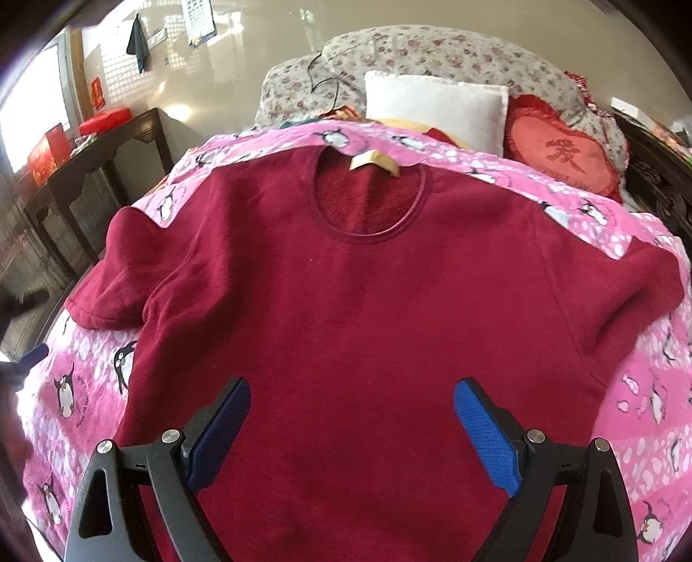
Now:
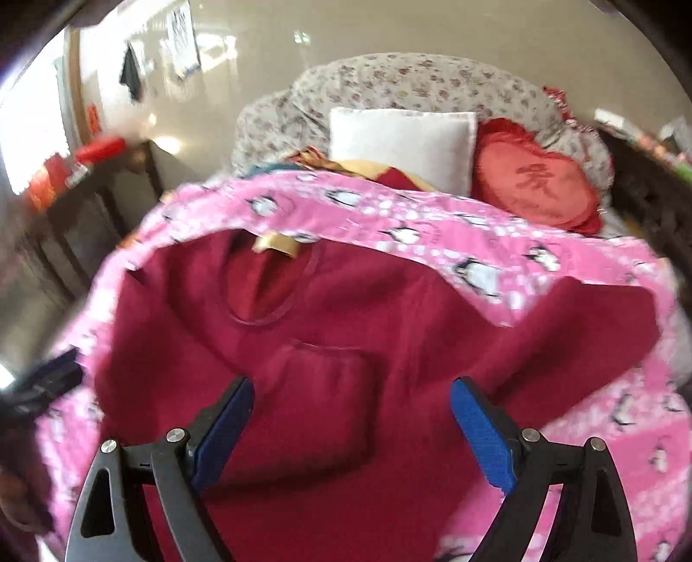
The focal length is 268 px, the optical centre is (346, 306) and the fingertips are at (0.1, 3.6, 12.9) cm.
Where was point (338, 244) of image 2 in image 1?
[441, 169]
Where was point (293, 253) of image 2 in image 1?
[395, 173]
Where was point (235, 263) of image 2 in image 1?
[328, 179]
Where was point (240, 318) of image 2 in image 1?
[348, 231]
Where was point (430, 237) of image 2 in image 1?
[505, 182]
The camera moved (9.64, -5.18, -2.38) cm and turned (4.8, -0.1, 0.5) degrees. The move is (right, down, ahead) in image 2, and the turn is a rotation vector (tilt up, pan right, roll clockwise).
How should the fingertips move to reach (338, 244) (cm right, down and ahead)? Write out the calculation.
Same point in image 1: (441, 169)
Lens distortion: too large to triangulate
Depth by eye ≈ 25.0 cm
Right of the camera = (x − centre x) × depth / focal length = (338 − 346) × 25.0 / 268 = -0.7 cm
Down from the camera = (y − centre y) × depth / focal length = (244 − 306) × 25.0 / 268 = -5.8 cm
Offset = (right, down, depth) − fingertips = (-0.7, -5.8, 25.0) − (0.1, 3.6, 12.9) = (-0.8, -9.4, 12.1) cm
Is that point where the fingertips would close? no
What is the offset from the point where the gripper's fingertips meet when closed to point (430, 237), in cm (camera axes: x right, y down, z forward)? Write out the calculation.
Same point in image 1: (505, 182)
Lens distortion: too large to triangulate
Depth by eye ≈ 29.5 cm
Right of the camera ≈ 9.8 cm
Down from the camera ≈ -8.1 cm
Offset = (right, down, depth) − fingertips = (9.8, -8.1, 29.5) − (0.1, 3.6, 12.9) = (9.7, -11.7, 16.6) cm
Is that point where the fingertips would close? no
